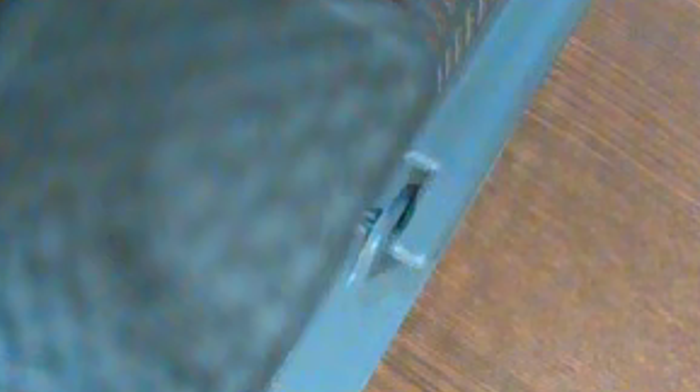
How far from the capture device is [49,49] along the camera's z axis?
0.436 metres

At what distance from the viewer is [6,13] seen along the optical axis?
1.428 ft

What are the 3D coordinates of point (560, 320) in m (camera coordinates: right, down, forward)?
(0.117, 0.069, 0.429)

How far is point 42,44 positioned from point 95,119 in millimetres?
53

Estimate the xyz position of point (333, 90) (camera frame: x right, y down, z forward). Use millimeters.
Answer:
(-9, -55, 421)

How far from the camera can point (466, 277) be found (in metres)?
0.437

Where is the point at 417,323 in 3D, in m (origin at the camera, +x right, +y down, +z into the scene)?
(0.038, 0.071, 0.433)

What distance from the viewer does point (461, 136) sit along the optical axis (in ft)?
0.526

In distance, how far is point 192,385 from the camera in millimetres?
402

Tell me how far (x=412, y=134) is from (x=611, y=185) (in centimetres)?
12.0

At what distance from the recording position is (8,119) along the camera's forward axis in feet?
1.412

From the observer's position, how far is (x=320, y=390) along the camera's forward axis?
0.511 ft

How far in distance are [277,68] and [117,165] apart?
3.92 inches

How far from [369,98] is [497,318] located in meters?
0.139

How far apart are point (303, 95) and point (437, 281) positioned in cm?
12.5

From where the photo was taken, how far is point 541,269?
43.5 cm

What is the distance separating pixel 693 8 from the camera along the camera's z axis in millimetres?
459

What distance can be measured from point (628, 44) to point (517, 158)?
0.308 feet
